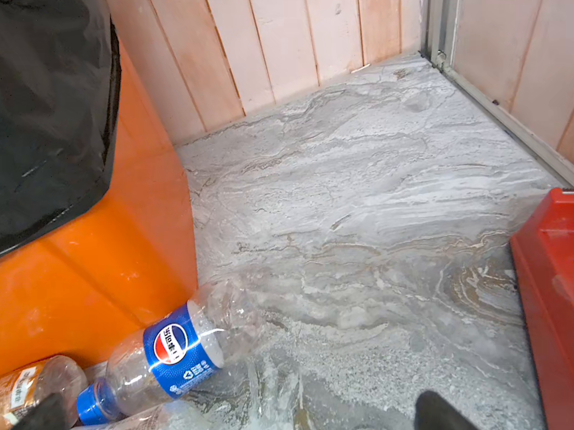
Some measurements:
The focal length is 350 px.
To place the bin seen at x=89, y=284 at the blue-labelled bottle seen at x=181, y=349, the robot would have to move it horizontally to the right in the image.
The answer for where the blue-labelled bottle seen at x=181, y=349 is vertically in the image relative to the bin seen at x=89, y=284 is down.
